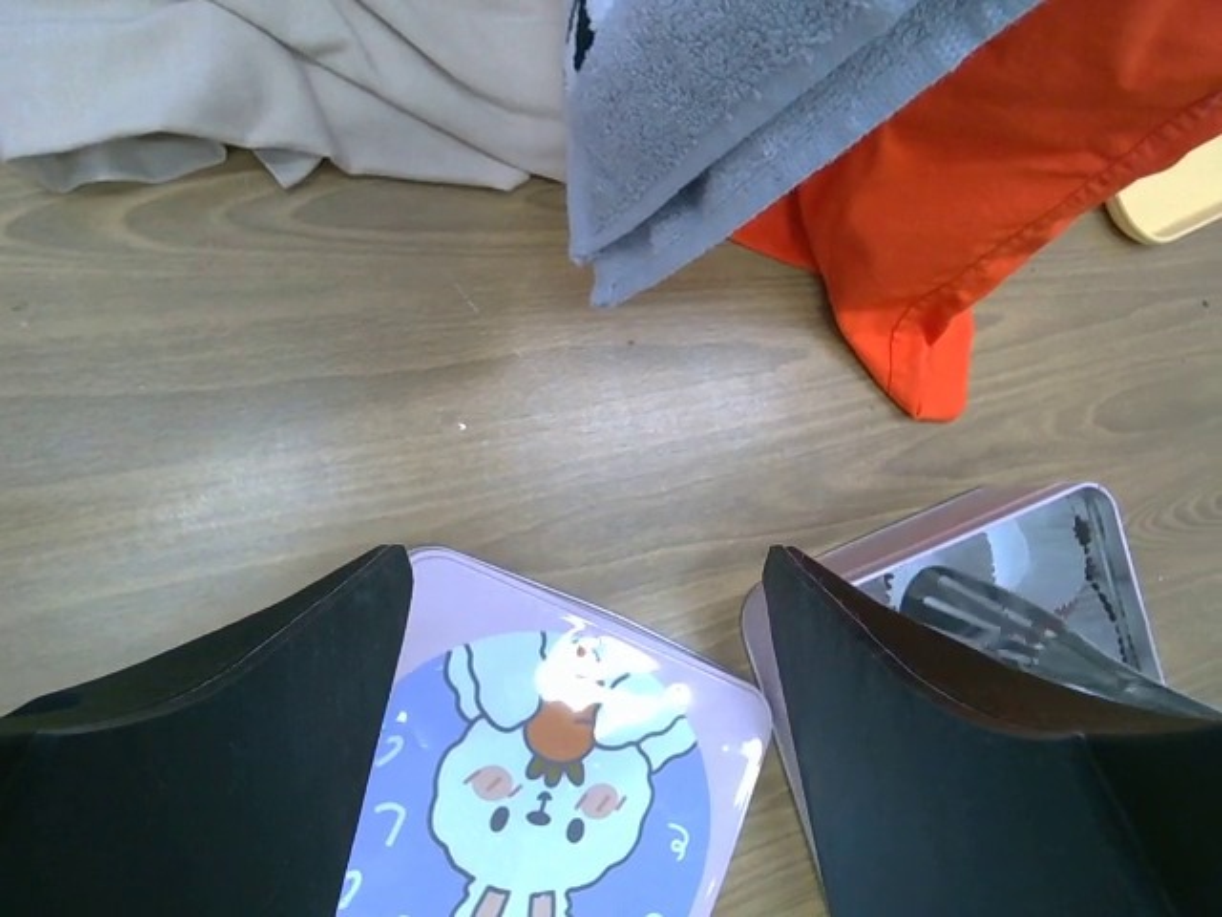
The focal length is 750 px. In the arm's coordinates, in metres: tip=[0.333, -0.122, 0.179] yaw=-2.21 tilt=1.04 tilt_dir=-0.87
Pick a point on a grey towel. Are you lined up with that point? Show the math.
Grey towel: pixel (707, 104)
Spot straight below the gripper: (458, 561)
Error right in the picture ≈ 0.023 m
Error up in the picture ≈ 0.095 m
Picture right, in the arm's axes = (cos(yaw), sin(yaw)) = (cos(-2.21), sin(-2.21)) = (-0.597, -0.803)
Picture up, in the arm's axes = (-sin(yaw), cos(yaw)) = (0.803, -0.597)
Move = error right · picture right + error up · picture up = 0.023 · (-0.597, -0.803) + 0.095 · (0.803, -0.597) = (0.063, -0.075) m
New position = tip + move = (0.333, -0.122) + (0.063, -0.075) = (0.396, -0.197) m
Distance to move = √(0.063² + (-0.075)²) = 0.098 m
Lined up (within 0.02 m)? 0.098 ≥ 0.02, so no
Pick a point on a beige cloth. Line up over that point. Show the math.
Beige cloth: pixel (121, 90)
Spot straight below the gripper: (458, 561)
Error right in the picture ≈ -0.118 m
Error up in the picture ≈ 0.154 m
Picture right, in the arm's axes = (cos(yaw), sin(yaw)) = (cos(-2.21), sin(-2.21)) = (-0.597, -0.803)
Picture up, in the arm's axes = (-sin(yaw), cos(yaw)) = (0.803, -0.597)
Move = error right · picture right + error up · picture up = -0.118 · (-0.597, -0.803) + 0.154 · (0.803, -0.597) = (0.194, 0.003) m
New position = tip + move = (0.333, -0.122) + (0.194, 0.003) = (0.527, -0.119) m
Distance to move = √(0.194² + 0.003²) = 0.194 m
Already lined up (within 0.02 m)? 0.194 ≥ 0.02, so no
